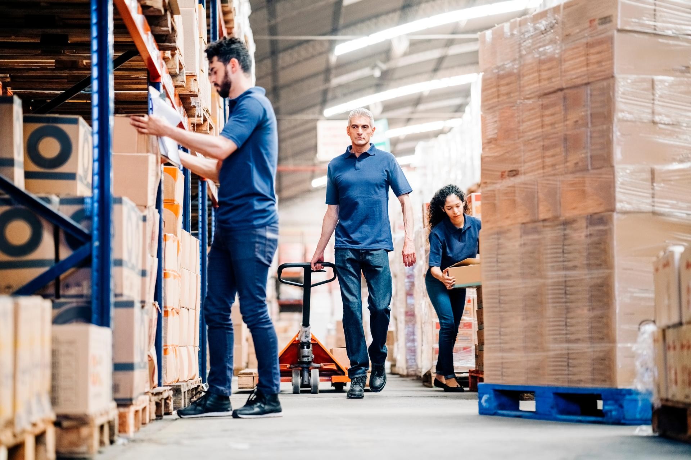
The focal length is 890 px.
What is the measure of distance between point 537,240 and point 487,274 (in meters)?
0.41

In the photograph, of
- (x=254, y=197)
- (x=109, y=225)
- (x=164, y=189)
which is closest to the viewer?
(x=109, y=225)

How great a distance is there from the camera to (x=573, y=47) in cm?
463

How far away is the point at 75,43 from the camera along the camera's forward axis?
550cm

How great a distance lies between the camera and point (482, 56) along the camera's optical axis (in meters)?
5.18

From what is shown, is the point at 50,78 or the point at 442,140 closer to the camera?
the point at 50,78

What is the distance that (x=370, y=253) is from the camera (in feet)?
22.1

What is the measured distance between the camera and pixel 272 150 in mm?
4727

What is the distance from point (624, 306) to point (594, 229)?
400 millimetres

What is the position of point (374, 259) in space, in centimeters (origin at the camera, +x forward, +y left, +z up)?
(673, -22, -22)

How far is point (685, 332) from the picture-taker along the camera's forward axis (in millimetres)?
3678

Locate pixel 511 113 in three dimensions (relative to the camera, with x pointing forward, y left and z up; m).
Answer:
(4.96, -0.92, 0.65)

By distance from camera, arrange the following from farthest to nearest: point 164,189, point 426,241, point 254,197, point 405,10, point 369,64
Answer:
point 369,64 → point 405,10 → point 426,241 → point 164,189 → point 254,197

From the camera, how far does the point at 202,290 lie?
7836mm

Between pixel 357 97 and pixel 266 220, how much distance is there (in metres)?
18.1

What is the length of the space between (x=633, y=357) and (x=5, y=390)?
289 centimetres

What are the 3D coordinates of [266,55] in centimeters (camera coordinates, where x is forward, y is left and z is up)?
(1795, 159, 352)

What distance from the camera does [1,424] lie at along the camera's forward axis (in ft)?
8.62

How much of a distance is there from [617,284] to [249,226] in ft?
6.03

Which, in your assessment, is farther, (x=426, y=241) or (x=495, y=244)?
(x=426, y=241)

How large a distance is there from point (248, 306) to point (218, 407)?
661mm

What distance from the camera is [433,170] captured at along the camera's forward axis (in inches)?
454

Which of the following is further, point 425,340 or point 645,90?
point 425,340
